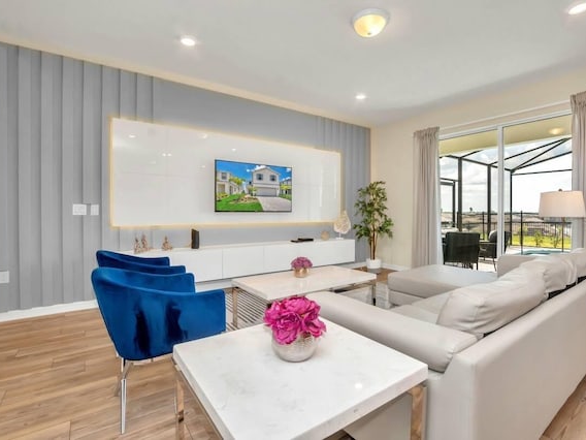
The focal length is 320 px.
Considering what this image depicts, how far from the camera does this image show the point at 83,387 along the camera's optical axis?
203 centimetres

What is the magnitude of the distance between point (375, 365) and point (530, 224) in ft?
14.5

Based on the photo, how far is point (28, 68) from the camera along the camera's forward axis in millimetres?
3259

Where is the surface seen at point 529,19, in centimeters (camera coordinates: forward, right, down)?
(262, 202, -171)

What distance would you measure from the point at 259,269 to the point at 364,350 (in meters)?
3.34

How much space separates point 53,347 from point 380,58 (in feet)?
13.3

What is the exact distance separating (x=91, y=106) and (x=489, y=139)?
17.2 feet

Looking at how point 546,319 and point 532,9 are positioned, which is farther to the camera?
point 532,9

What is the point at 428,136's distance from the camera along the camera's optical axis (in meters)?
5.14

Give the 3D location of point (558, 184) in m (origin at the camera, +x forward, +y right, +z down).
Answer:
(3.90, 3.38, -0.45)

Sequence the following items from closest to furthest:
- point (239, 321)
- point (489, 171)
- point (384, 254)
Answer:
point (239, 321) → point (489, 171) → point (384, 254)

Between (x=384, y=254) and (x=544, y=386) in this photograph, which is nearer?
(x=544, y=386)

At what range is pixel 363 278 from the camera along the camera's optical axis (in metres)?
3.08

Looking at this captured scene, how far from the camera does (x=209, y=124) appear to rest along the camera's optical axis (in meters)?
4.34

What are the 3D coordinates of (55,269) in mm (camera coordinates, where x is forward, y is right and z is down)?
(3401, -2477, 512)

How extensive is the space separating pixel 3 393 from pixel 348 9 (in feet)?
11.8

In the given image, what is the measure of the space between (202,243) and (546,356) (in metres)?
3.82

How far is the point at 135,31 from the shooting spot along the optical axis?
300 centimetres

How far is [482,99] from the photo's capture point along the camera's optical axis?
4.51 meters

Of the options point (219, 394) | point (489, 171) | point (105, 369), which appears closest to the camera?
point (219, 394)

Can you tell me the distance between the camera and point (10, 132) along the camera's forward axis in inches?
126

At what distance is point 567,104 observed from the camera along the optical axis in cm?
370

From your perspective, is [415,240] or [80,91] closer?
[80,91]
